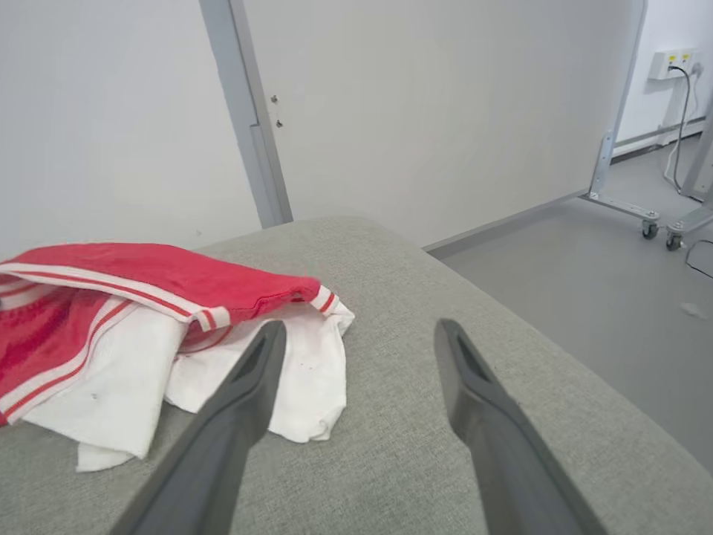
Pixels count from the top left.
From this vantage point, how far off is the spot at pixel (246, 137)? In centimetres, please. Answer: 59.3 cm.
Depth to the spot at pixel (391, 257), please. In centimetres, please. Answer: 35.8 cm.
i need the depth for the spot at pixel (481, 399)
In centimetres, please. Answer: 7.9 cm.
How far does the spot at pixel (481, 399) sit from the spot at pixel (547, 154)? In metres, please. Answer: 1.155 m.
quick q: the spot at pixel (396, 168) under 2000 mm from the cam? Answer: Yes.
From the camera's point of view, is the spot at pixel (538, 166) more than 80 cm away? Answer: Yes.
